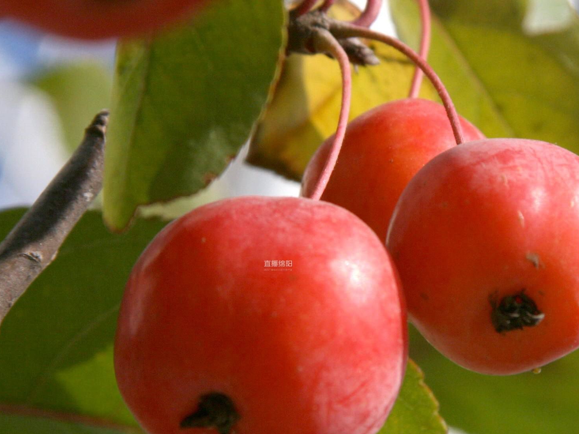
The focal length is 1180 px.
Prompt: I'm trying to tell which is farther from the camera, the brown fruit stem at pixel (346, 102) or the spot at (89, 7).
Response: The brown fruit stem at pixel (346, 102).

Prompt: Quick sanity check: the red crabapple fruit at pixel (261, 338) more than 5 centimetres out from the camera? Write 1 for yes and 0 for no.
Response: 1

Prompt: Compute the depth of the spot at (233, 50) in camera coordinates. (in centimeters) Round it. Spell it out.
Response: Ten centimetres.

